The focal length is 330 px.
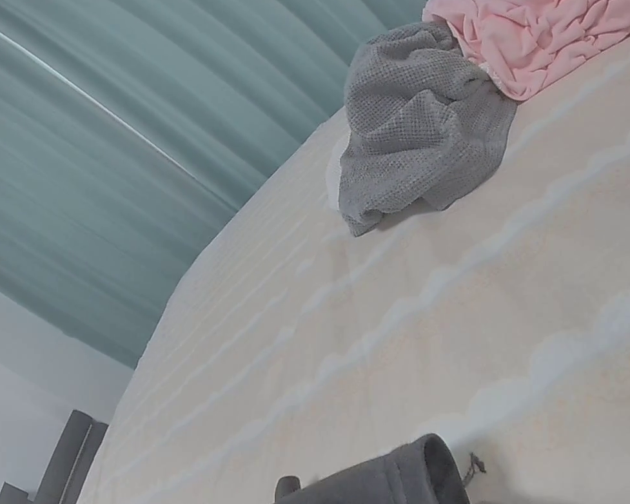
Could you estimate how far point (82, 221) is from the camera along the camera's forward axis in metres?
1.68

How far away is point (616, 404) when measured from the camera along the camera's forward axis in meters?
0.07

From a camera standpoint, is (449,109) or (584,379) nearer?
(584,379)

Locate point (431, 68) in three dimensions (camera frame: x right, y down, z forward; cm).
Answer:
(8.0, -13.6, 23.0)

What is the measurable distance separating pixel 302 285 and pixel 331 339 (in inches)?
4.03

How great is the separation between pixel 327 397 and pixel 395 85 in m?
0.22

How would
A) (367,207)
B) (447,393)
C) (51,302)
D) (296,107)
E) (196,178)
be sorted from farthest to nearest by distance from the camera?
(51,302), (196,178), (296,107), (367,207), (447,393)

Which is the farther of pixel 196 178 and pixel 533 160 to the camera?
pixel 196 178

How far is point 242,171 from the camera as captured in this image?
5.048ft

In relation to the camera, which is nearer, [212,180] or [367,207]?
[367,207]

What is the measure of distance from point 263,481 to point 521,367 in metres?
0.16

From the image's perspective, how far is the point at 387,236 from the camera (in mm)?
252

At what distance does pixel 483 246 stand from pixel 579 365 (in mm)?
87

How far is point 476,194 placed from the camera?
20.5 centimetres

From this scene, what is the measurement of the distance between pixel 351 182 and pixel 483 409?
0.22m

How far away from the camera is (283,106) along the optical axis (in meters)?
1.39

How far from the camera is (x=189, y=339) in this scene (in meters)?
0.55

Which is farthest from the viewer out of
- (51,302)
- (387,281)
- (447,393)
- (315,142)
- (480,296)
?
(51,302)

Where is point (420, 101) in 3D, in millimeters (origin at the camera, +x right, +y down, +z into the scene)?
(73, -111, 235)

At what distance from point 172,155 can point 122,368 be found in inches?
66.81

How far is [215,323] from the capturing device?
0.48m

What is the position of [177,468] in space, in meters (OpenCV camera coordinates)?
(-0.142, 0.205, 0.272)

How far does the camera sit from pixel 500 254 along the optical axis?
0.15 meters
